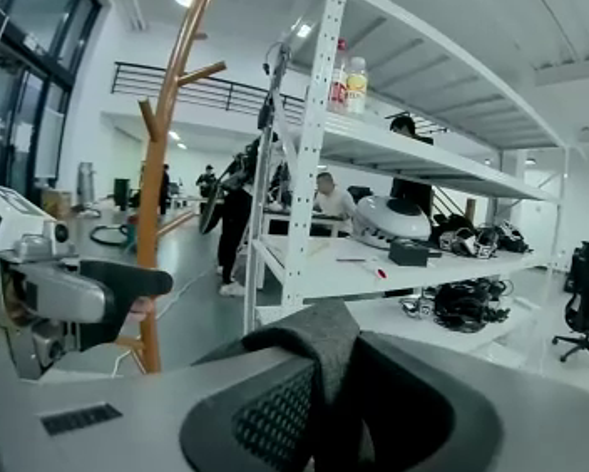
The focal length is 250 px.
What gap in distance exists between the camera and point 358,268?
31.65 inches

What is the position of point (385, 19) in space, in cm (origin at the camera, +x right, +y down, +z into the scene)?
(26.5, -70.4, 60.3)

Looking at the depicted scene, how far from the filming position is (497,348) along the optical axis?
163.4 centimetres

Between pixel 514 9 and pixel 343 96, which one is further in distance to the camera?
pixel 514 9

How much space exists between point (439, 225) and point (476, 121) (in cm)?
74.5

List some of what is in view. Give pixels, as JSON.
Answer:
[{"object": "coat rack", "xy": [159, 159]}, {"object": "strap", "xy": [318, 441]}]

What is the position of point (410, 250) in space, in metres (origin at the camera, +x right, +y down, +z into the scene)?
(0.412, 0.059, 0.840)

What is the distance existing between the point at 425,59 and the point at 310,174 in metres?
0.754

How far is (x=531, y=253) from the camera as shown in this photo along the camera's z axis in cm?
127.9

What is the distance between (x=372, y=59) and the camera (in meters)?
0.884

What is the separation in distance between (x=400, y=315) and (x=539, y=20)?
256.0 cm

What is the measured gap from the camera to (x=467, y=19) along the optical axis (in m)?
1.294

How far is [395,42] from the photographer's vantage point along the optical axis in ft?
2.351

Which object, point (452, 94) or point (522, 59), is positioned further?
point (522, 59)

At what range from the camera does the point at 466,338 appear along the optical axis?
1.078 m

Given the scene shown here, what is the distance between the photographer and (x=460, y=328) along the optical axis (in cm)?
113.5

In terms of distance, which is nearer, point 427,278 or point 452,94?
point 427,278

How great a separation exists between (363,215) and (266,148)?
0.574 meters
